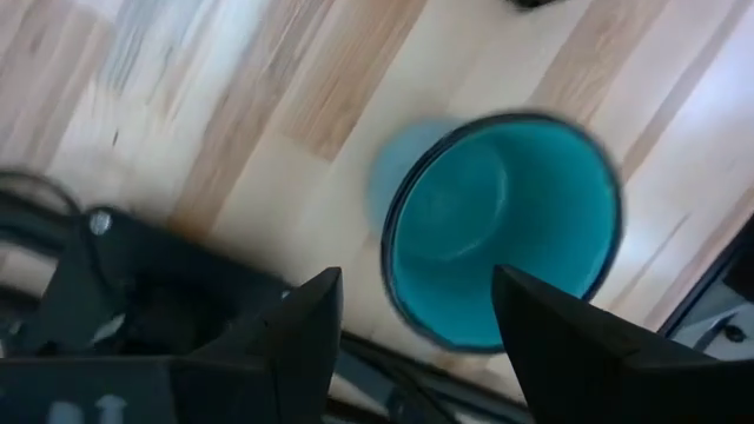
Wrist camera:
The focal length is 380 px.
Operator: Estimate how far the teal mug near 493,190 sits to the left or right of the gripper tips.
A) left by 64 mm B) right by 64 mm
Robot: B
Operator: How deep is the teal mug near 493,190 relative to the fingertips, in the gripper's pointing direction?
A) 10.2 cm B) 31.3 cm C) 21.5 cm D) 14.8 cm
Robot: D
